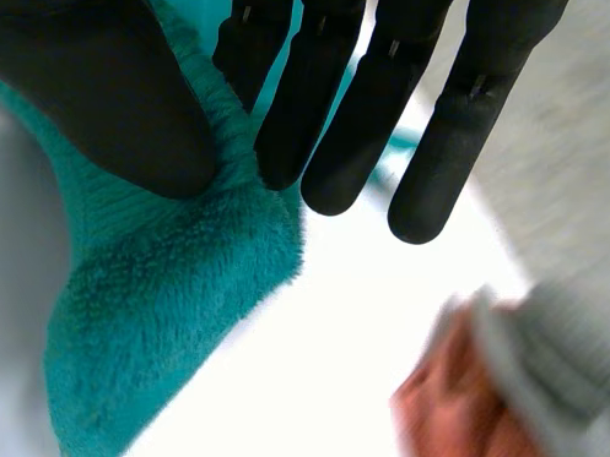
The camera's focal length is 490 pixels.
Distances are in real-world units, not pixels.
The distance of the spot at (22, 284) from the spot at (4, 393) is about 33 mm.
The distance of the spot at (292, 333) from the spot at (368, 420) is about 68 mm.
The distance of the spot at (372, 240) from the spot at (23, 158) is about 263 mm.
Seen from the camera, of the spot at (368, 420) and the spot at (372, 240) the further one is the spot at (372, 240).
